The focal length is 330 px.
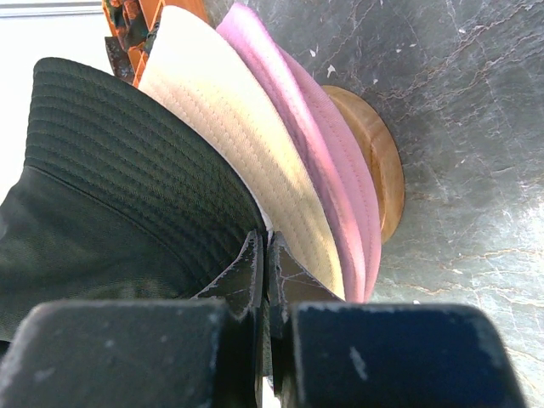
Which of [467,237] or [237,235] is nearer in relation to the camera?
[237,235]

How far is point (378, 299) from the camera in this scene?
30.9cm

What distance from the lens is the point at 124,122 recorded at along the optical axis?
0.485 ft

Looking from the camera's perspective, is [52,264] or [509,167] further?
[509,167]

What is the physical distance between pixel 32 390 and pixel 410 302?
289 mm

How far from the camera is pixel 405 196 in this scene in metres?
0.246

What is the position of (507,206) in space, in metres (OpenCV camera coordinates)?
(0.135, 0.001, 0.187)

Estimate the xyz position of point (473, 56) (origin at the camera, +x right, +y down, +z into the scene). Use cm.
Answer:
(10.9, -8.0, 17.7)

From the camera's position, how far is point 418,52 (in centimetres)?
20.2

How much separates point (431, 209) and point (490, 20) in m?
0.116

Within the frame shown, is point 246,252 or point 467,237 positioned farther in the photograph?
point 467,237

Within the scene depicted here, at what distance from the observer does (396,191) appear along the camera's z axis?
237mm

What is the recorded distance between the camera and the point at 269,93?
0.134 meters

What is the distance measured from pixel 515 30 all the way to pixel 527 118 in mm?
43

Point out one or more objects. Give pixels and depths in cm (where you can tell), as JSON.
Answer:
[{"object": "stand", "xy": [378, 166], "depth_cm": 21.8}, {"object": "pink hats", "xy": [319, 153], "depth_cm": 13.2}, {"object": "black brim", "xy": [118, 171], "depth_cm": 15.2}, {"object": "beige hat", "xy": [229, 120]}]

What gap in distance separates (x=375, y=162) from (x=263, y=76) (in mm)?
114

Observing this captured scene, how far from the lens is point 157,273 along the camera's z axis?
0.157m

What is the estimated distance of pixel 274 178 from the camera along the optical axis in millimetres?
142
